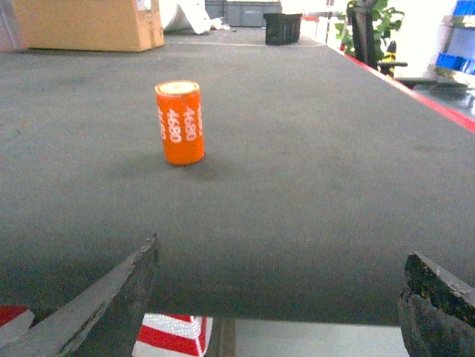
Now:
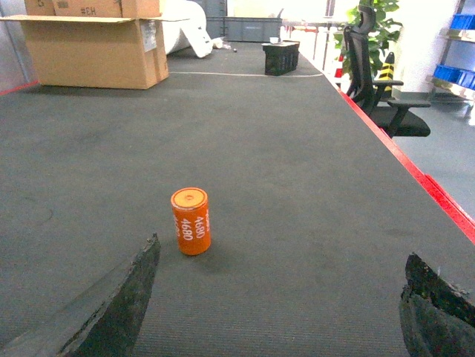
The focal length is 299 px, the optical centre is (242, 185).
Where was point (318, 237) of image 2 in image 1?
[331, 152]
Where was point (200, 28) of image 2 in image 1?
[198, 4]
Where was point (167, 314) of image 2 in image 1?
[146, 214]
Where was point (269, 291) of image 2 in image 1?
[275, 194]
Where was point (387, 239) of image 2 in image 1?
[413, 155]
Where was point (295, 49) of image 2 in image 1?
[297, 19]
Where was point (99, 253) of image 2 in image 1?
[69, 163]
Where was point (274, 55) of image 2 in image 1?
[275, 22]
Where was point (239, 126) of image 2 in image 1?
[238, 75]
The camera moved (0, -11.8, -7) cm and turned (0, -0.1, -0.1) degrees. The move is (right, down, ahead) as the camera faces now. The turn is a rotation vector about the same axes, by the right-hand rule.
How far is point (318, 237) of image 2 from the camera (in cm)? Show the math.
Same point in image 1: (331, 152)
Lens distortion: small
Corrected for the turn = (331, 152) rotated by (0, 0.1, 0.1) degrees = (332, 152)
Parallax in y = 152 - 237 = -85 px
Pixels from centre = 152 - 185 = -33 px
Depth = (focal length * move down - pixels from centre * move ahead) / parallax = (299 * (-11.8) - (-33) * (-7)) / (-85) = (-3528.2 - 231) / (-85) = -3759.2 / (-85) = 44.2 cm
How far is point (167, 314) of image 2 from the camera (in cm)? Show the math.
Same point in image 1: (146, 214)
Lens distortion: small
Corrected for the turn = (146, 214) rotated by (0, 0.1, 0.1) degrees = (147, 214)
Parallax in y = 214 - 314 = -100 px
Pixels from centre = 214 - 185 = 29 px
Depth = (focal length * move down - pixels from centre * move ahead) / parallax = (299 * (-11.8) - 29 * (-7)) / (-100) = (-3528.2 - (-203)) / (-100) = -3325.2 / (-100) = 33.3 cm
